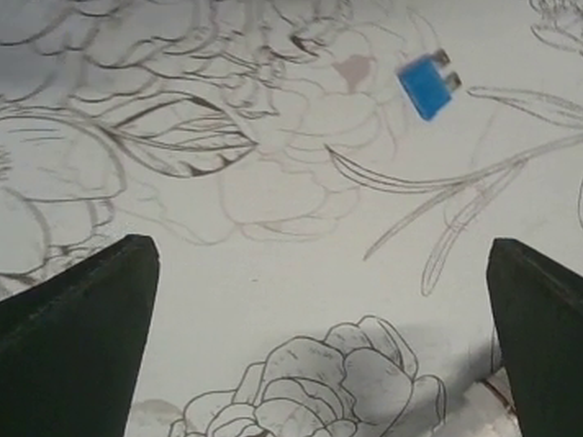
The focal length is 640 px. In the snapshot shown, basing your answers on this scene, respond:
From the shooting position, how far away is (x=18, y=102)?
0.612 ft

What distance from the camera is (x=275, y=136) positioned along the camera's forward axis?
0.698 feet

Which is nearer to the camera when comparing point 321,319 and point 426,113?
point 426,113

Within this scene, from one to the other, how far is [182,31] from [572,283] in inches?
5.26

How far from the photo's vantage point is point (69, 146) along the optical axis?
19.6 centimetres

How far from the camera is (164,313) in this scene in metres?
0.228

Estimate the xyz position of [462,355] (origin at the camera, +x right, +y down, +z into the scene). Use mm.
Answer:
(74, 59, 278)

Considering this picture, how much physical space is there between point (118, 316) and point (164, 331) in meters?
0.106

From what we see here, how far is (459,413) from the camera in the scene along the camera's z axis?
27.4cm

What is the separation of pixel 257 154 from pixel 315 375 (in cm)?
9.7

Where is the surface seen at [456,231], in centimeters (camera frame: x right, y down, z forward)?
(6.5, 0.5, 25.0)

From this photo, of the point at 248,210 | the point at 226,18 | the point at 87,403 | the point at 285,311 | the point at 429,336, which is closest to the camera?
the point at 87,403

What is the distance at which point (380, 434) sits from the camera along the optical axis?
0.282 metres

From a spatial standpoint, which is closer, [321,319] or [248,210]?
[248,210]

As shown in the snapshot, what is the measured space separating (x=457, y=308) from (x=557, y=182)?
0.066 m

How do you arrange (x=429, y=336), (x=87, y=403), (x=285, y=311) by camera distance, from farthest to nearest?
(x=429, y=336) > (x=285, y=311) > (x=87, y=403)

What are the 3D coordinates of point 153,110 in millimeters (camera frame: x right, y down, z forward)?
(-42, -33, 198)

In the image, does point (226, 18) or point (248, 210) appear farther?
point (248, 210)

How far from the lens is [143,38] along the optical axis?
0.188 m

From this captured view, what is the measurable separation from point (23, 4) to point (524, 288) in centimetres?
14.9

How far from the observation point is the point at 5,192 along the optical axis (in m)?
0.196

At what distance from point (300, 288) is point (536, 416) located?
12.9 cm

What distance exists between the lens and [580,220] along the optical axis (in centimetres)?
26.6
